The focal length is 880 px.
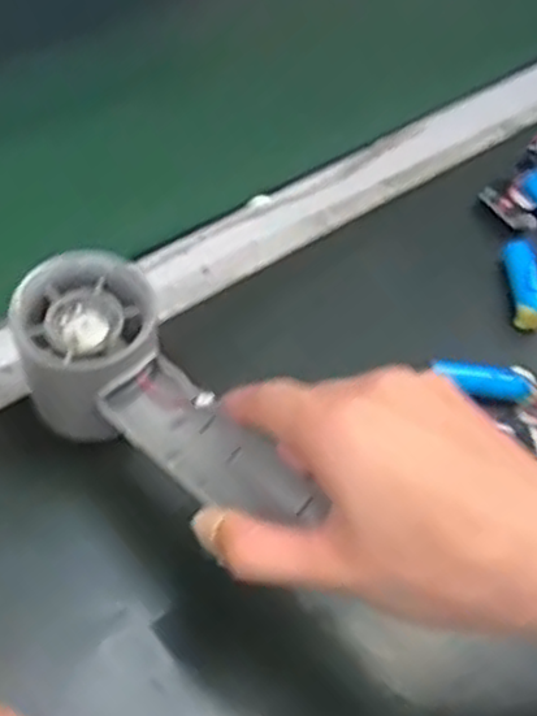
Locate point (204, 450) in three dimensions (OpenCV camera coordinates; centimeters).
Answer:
(-2.6, 3.8, 34.6)

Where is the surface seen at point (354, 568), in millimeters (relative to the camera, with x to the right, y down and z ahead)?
(27, 68, 281)

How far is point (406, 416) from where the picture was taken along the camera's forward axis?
283 millimetres

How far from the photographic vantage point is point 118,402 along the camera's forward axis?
344 millimetres

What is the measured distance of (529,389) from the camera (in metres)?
0.444

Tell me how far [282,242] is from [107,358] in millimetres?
179

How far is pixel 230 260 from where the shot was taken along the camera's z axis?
18.71 inches

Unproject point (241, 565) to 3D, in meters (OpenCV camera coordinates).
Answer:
(-0.010, 0.073, 0.298)

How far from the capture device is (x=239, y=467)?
344mm

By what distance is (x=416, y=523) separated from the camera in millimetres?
270

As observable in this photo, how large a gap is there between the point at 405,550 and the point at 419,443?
0.033 m

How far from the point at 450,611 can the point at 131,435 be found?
0.138 metres

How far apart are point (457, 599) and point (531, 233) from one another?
0.305 metres

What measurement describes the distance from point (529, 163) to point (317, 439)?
0.316m

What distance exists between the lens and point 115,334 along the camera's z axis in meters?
0.350

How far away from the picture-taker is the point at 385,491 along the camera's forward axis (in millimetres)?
274

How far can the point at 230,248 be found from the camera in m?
0.480
